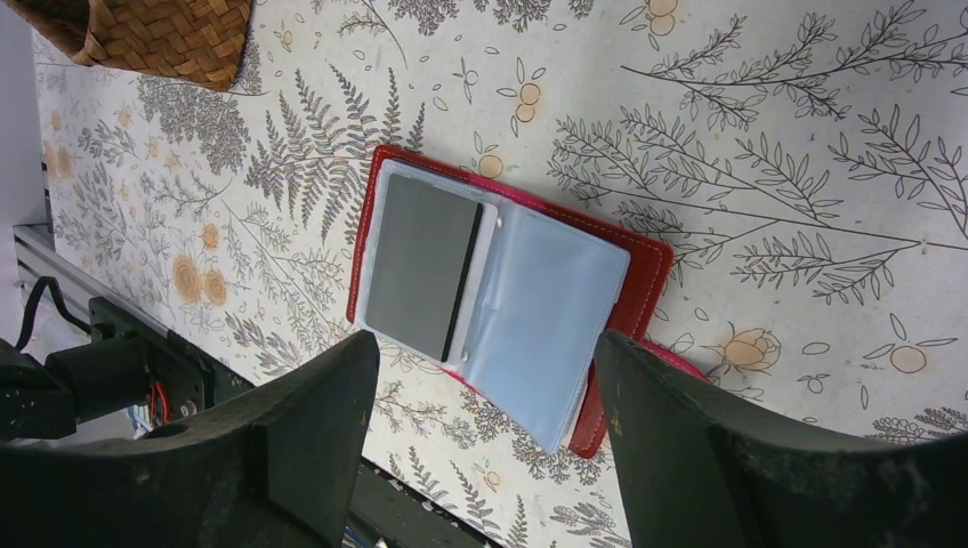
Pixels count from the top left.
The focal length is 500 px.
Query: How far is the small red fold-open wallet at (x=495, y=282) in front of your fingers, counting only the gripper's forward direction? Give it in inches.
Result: Approx. 2.6 inches.
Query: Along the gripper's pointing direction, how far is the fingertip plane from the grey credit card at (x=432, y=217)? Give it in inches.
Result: Approx. 3.7 inches.
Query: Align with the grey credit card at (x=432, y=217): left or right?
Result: Left.
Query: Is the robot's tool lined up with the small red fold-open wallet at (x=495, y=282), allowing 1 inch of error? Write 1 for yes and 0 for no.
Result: 0
